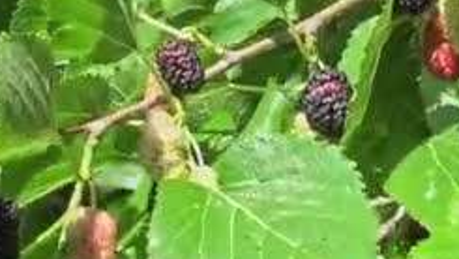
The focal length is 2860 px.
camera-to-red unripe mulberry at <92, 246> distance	0.712 meters.
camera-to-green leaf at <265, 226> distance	0.707 meters.
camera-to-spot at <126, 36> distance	0.772 meters.
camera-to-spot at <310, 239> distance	0.701 meters.
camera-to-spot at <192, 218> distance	0.707 meters.
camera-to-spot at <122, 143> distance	0.782 meters.
